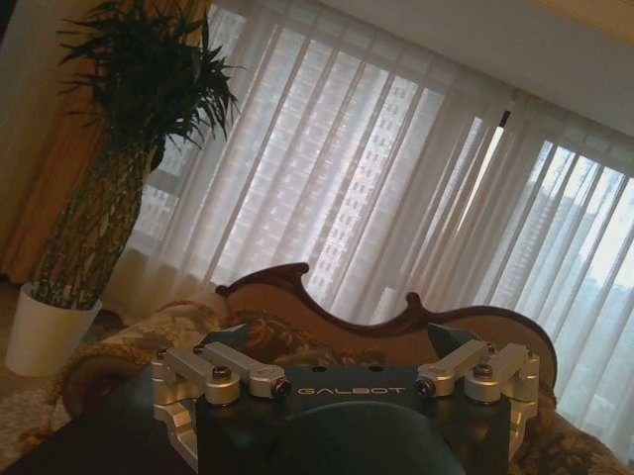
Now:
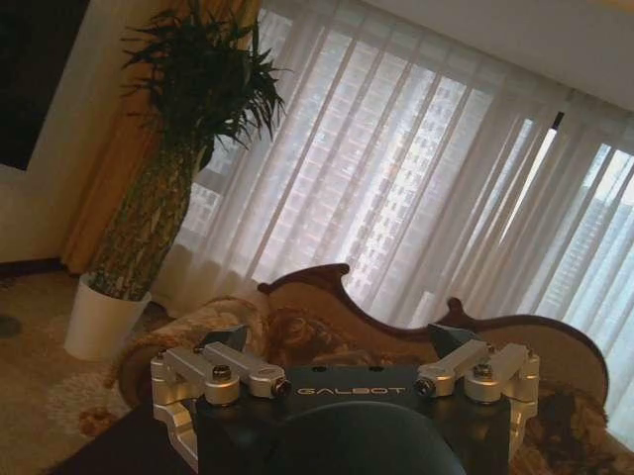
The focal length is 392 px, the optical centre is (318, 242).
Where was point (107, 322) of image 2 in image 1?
[53, 333]
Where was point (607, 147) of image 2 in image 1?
[550, 144]
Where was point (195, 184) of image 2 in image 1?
[147, 185]
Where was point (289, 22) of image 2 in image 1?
[242, 19]
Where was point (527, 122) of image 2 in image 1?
[476, 120]
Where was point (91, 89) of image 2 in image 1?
[28, 85]
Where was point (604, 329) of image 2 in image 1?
[552, 315]
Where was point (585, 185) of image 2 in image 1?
[532, 180]
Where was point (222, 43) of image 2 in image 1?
[170, 38]
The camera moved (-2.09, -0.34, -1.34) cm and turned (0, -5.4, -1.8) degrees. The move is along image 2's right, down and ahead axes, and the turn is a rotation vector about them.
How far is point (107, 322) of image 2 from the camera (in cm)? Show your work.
Same point in image 1: (53, 333)
Lens distortion: small
Corrected for the turn = (53, 333) rotated by (0, 5.4, 1.8) degrees = (101, 321)
Disparity in x = 101 - 107 = -6 px, too small to triangulate
Estimated depth ≈ 178.9 cm
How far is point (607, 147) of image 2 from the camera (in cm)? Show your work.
Same point in image 1: (550, 144)
Lens distortion: small
Corrected for the turn = (550, 144) rotated by (0, 5.4, 1.8) degrees = (606, 146)
Disparity in x = 606 - 607 = -1 px, too small to triangulate
Estimated depth ≈ 235.2 cm
